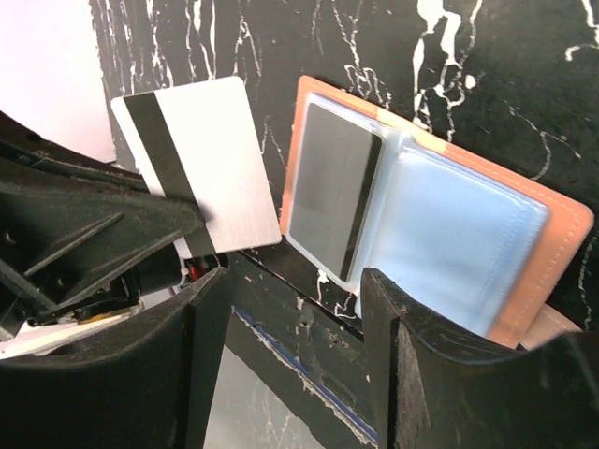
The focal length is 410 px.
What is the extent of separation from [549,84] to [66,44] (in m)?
0.651

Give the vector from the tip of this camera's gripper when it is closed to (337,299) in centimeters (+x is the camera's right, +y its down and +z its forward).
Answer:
(2.6, 2.8, 10.4)

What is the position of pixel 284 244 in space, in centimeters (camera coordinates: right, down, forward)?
(-1.0, 1.4, 29.0)

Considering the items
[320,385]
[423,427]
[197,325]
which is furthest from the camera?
[320,385]

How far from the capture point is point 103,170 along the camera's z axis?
186mm

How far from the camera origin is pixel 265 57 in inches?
10.15

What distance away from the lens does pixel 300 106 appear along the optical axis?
0.229 metres

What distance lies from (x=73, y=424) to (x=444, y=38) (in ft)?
0.549

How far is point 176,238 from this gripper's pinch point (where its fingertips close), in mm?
73

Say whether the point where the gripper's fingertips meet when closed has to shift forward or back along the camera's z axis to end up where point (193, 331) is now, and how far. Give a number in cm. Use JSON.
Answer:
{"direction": "back", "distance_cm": 4.8}

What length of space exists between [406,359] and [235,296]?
0.330 metres

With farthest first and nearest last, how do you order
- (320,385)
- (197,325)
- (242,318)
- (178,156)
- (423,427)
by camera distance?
(242,318), (320,385), (178,156), (197,325), (423,427)

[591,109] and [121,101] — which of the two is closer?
[591,109]

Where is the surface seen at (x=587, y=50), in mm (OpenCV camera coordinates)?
(88, -53, 120)

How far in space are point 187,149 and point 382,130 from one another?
0.086 meters

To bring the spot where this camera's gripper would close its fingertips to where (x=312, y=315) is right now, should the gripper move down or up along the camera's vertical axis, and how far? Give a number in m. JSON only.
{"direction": "down", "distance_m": 0.046}

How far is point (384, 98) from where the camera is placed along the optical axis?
0.188 m

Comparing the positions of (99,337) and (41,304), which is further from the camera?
(41,304)

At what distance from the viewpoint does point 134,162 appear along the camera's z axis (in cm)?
57.0

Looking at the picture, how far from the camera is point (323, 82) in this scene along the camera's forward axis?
21.5 cm

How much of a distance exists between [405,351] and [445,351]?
1.0 centimetres

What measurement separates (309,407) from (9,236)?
0.774 ft

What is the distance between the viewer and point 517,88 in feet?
0.456

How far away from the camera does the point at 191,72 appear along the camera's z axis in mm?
351

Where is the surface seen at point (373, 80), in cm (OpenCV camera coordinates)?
(3.5, -6.8, 19.1)

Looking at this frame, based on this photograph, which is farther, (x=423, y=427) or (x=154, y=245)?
(x=154, y=245)

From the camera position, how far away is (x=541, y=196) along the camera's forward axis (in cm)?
13.8
